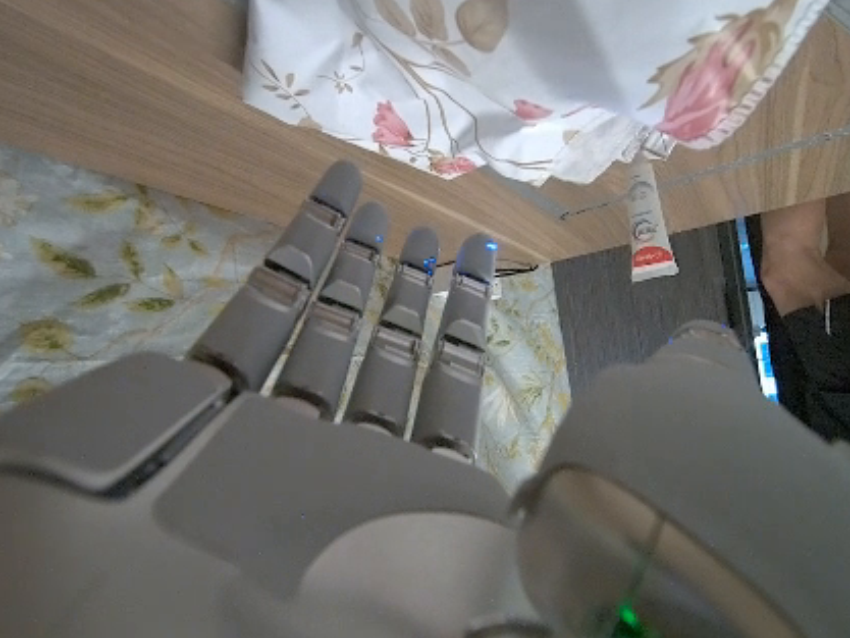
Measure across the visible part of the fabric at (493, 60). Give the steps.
True size ≈ 24.7 cm
Edge pixels: (247, 60), (787, 60)
Size in the image = 787 - 247 = 540 px
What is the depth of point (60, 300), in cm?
37.9
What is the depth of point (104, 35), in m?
0.271
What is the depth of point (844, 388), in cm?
112.6
